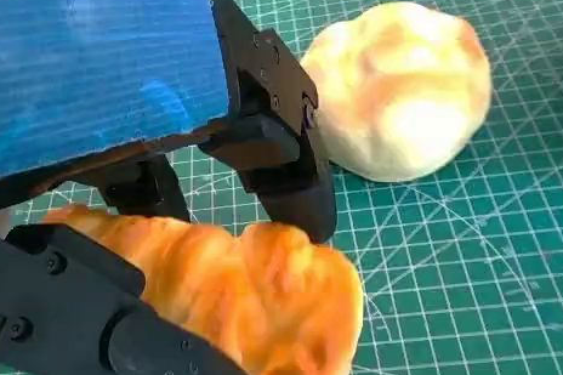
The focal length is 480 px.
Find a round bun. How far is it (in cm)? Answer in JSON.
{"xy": [407, 83], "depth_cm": 17.5}
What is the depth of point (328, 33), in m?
0.194
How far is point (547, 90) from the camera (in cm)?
22.0
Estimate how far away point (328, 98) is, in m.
0.186
